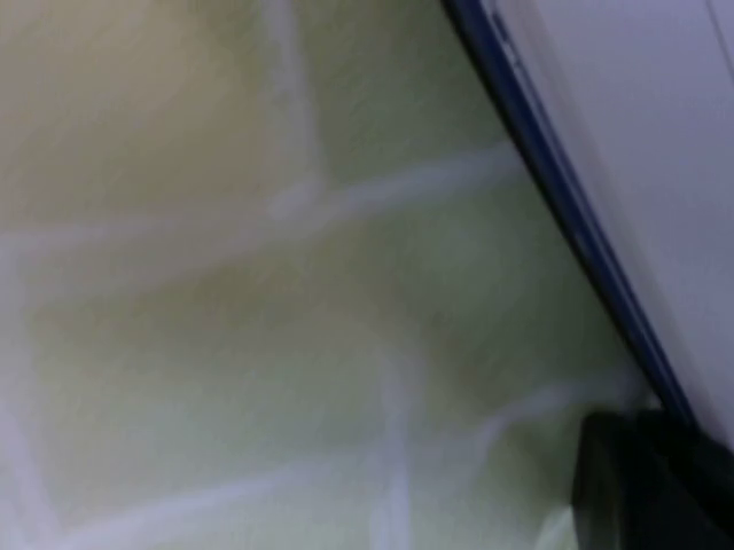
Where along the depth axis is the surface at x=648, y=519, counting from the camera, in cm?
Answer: ~7.8 centimetres.
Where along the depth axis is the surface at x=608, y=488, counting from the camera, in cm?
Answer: ~9.7 centimetres.
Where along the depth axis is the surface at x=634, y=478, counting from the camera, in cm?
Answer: ~8.7 centimetres.
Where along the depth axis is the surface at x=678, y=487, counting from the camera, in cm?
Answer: ~8.5 centimetres.
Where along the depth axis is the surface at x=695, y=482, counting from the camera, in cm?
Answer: ~9.0 centimetres.
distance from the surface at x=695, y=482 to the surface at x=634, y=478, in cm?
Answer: ~1.0 centimetres.
